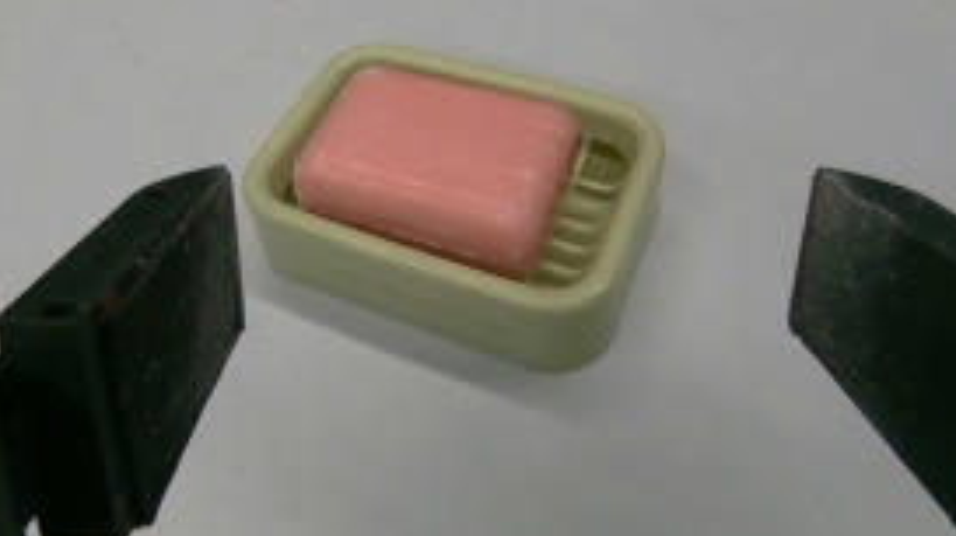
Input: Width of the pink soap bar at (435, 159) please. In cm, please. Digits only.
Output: 7.4
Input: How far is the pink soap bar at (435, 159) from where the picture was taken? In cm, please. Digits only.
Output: 22.3
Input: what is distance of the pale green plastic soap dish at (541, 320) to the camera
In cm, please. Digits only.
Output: 20.7
